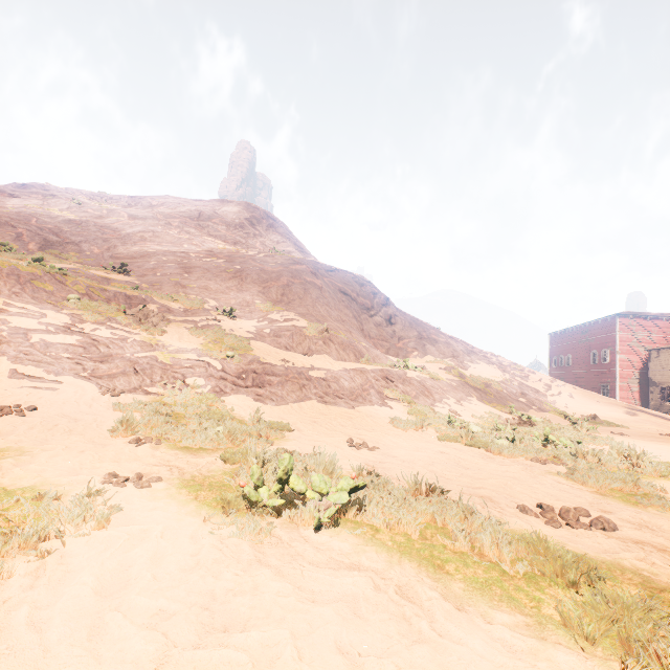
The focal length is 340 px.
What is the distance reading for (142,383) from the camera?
25.1 ft

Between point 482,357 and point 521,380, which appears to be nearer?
point 521,380

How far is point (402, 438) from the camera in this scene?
7.52 meters

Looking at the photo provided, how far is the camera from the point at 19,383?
249 inches

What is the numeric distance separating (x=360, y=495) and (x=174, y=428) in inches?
140

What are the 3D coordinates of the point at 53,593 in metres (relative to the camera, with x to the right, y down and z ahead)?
(-1.48, 1.36, 1.77)

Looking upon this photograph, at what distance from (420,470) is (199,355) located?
682 centimetres

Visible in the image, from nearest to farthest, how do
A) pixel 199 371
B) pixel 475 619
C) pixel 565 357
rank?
1. pixel 475 619
2. pixel 199 371
3. pixel 565 357

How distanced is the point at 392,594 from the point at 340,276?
2446 centimetres

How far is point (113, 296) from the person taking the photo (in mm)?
11812

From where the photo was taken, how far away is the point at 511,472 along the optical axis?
5383 mm

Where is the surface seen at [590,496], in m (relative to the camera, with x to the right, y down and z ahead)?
(3.38, 2.14, 4.43)

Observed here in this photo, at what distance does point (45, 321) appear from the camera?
27.8ft

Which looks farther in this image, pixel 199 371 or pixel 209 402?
pixel 199 371

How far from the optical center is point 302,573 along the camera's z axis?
2121mm

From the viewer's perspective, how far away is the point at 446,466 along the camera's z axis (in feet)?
17.6

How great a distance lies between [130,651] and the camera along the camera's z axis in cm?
144

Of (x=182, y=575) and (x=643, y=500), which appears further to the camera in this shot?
(x=643, y=500)

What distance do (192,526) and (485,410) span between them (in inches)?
543

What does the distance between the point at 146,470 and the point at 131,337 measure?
22.0ft

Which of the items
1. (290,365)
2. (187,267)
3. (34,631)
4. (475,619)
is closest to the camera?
(34,631)

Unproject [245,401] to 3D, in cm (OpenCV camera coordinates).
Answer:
(-224, 166, 838)

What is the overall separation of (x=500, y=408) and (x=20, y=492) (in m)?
17.1
